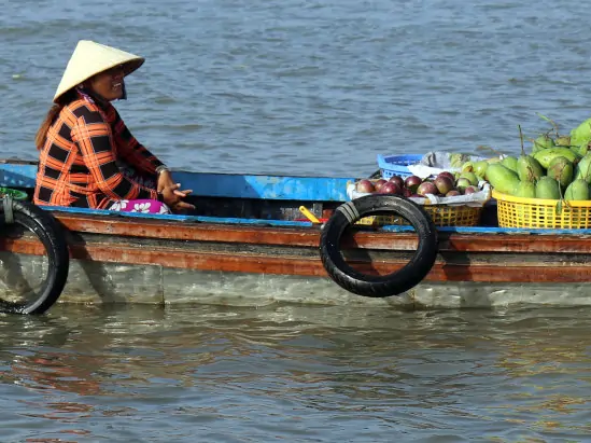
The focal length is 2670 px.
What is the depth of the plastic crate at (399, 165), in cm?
1486.3
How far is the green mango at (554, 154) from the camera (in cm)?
1327.3
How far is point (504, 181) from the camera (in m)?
12.984
